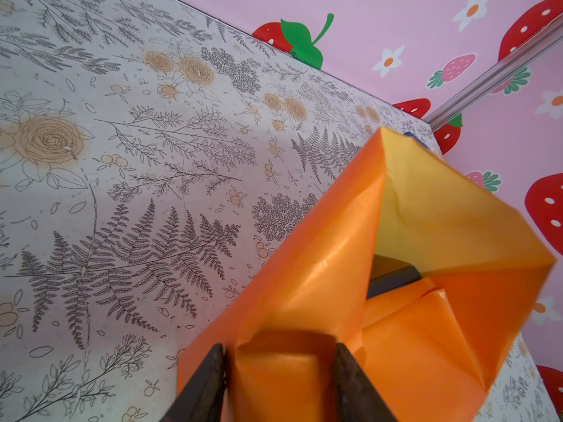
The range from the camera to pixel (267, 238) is 9.7 inches.
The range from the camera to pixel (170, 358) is 6.6 inches.
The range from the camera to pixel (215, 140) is 10.2 inches.
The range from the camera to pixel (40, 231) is 6.3 inches.
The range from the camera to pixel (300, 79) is 15.6 inches.
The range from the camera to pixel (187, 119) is 10.0 inches.
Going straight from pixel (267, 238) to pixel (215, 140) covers 4.5 inches.
